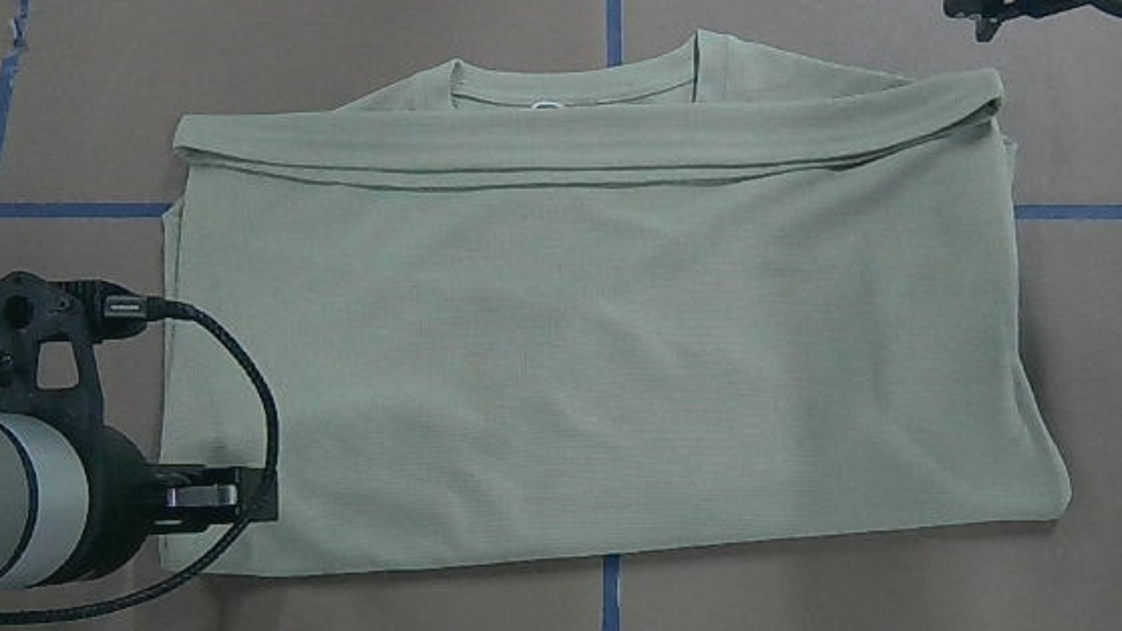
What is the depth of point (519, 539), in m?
0.808
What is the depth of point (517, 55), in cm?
93.8
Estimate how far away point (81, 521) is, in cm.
58.7
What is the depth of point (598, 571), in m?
0.817
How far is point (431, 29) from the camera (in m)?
0.945
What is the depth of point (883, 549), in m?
0.823
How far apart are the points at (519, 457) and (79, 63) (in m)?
0.410
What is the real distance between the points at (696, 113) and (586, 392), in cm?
20.2
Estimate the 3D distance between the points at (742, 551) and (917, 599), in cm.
10.5
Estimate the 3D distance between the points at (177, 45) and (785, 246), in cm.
42.6
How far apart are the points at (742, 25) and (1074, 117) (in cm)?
22.9
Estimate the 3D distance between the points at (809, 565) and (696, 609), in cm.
7.2
